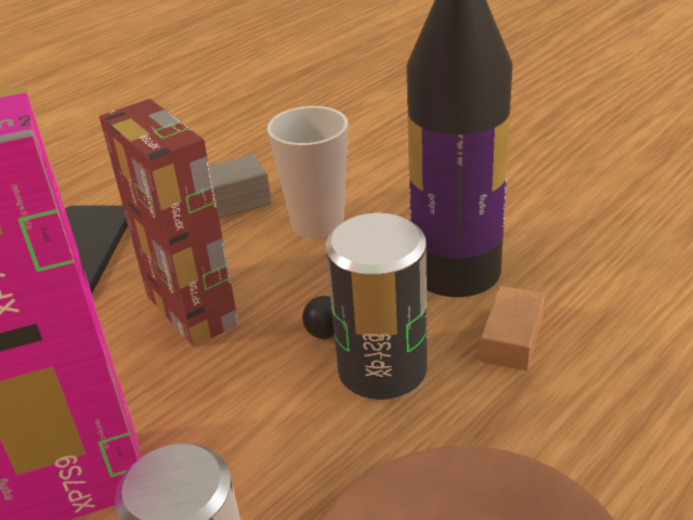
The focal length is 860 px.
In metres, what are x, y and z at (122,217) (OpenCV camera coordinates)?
(-0.209, -0.040, 0.808)

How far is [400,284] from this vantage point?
54.6 centimetres

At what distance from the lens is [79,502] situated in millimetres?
541

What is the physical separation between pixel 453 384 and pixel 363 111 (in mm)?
437

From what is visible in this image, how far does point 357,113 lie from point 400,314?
45.0cm

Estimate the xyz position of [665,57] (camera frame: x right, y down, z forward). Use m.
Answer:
(0.387, -0.245, 1.028)

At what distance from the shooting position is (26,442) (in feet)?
1.640

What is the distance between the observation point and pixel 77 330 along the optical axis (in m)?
0.469

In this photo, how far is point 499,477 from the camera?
0.534 meters

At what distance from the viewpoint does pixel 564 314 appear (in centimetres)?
67.1

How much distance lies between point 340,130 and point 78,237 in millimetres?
258

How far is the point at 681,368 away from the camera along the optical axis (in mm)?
615

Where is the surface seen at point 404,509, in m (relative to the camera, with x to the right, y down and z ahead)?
(0.036, 0.153, 0.525)

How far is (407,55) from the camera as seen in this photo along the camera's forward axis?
1.078m

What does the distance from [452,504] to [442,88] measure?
276 millimetres

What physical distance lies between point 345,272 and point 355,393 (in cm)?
11.0

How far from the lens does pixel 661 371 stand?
615 mm

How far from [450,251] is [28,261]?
336 mm
